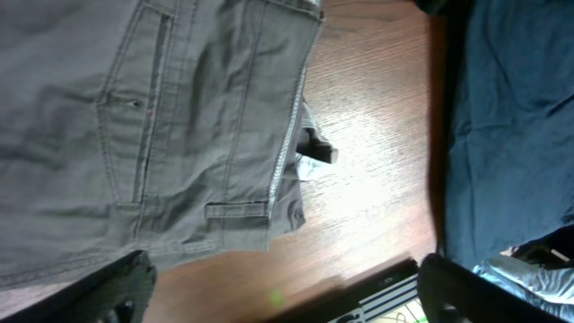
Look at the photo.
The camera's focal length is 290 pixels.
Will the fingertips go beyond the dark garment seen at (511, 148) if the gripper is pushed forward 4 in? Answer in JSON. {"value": false}
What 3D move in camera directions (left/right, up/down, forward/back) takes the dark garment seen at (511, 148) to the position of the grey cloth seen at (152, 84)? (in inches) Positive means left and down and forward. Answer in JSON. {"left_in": 13.7, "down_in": -1.7, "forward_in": -4.2}
